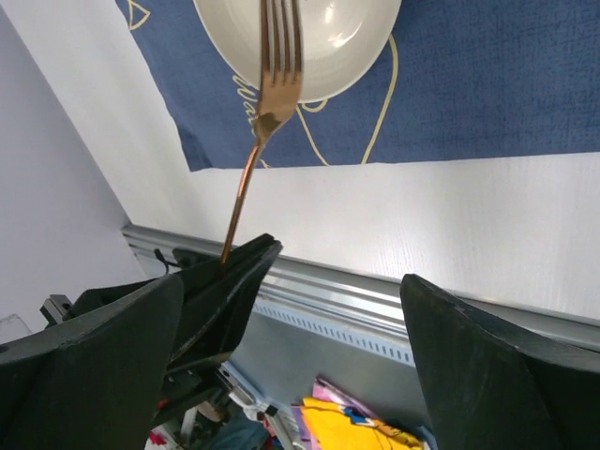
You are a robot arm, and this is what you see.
Along the camera's viewing axis, the thin rose-gold fork near (278,69) is 17.9cm out.
Of the point at (289,127) and the point at (568,115), the one sitting further away is the point at (289,127).
The depth of the point at (146,257) is 85.3cm.
In terms of distance to the camera, between the point at (476,408) and the point at (39,62) the larger belongs to the point at (39,62).
